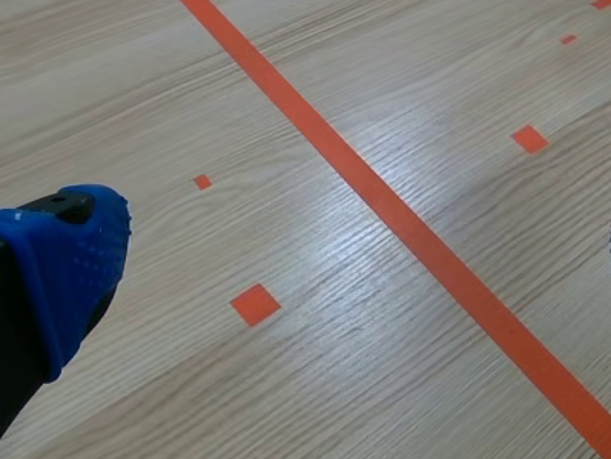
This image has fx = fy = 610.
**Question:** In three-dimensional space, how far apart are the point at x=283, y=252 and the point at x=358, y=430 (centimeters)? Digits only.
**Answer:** 10.7

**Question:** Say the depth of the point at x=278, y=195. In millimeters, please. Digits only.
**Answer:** 376

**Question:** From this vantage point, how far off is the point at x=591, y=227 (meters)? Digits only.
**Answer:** 0.365

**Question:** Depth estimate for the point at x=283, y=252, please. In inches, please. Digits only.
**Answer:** 13.9

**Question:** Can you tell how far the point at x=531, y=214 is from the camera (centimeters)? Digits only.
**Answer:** 37.1

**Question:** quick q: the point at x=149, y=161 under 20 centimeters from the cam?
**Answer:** no

